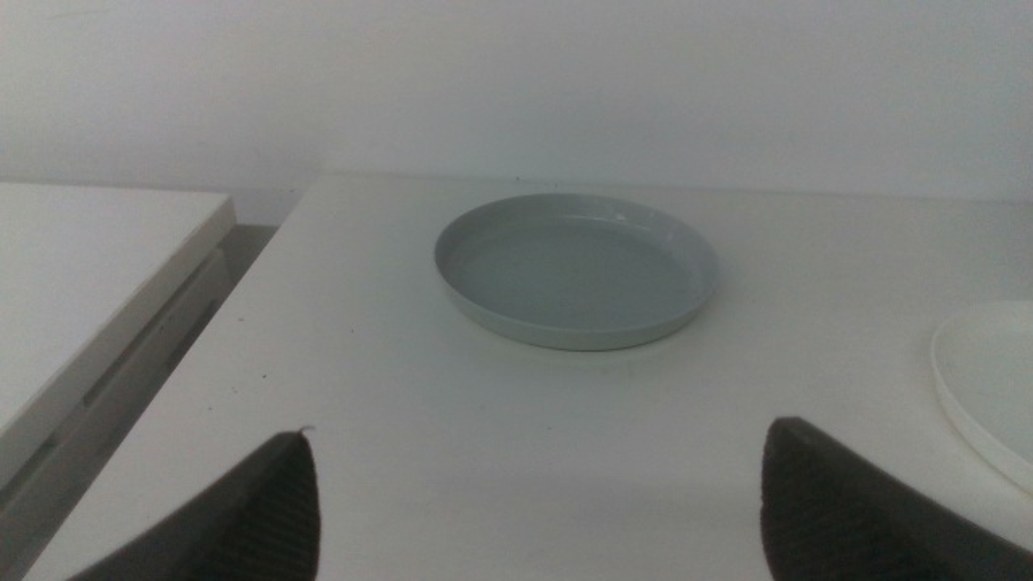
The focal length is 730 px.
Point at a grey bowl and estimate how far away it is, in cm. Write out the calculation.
Pixel: (577, 268)
Opposite edges: (437, 265), (719, 279)
Size in pixels = √((719 − 437)² + (279 − 265)²) = 282 px
True size ≈ 17.8 cm
Depth = focal length × true size / size in pixels = 730 × 17.8 / 282 = 46.1 cm
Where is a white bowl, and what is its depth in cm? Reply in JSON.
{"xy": [986, 384], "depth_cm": 39.4}
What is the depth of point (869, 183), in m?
0.606
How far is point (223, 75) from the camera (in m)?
0.582
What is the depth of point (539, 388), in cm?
38.3
